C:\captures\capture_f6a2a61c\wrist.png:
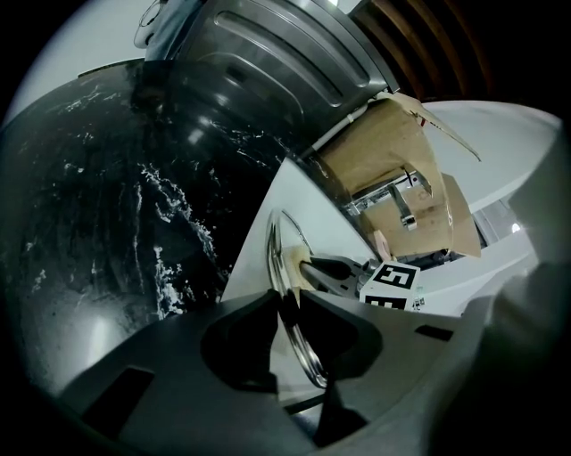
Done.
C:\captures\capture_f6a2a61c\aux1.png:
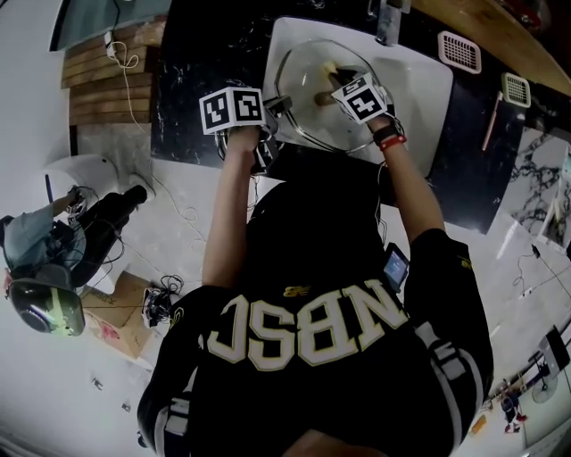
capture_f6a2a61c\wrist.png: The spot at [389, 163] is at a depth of 0.257 meters.
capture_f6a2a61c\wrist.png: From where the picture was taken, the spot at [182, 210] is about 0.068 meters away.
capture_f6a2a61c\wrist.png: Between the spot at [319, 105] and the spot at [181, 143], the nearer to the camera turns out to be the spot at [181, 143].
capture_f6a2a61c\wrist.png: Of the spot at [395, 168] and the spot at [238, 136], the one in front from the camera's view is the spot at [238, 136].
